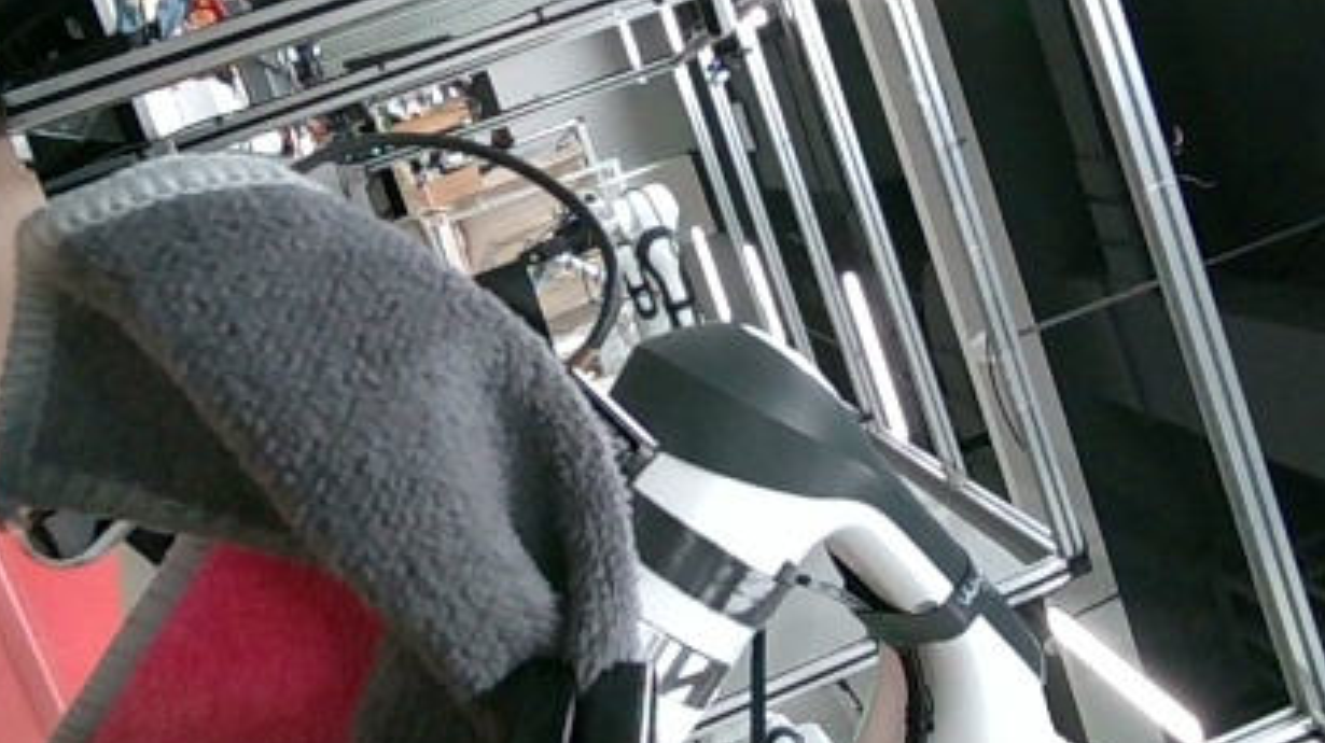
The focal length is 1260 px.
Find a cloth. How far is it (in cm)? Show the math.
Position in the image: (247, 366)
Opposite edges: (37, 217), (527, 658)
Size in the image = √((527 − 37)² + (658 − 217)²) = 659 px
Actual size ≈ 8.1 cm
Distance = focal length × actual size / size in the image = 1260 × 8.1 / 659 = 15.5 cm
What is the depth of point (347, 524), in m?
0.149
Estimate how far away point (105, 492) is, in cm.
16.1
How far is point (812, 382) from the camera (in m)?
0.400
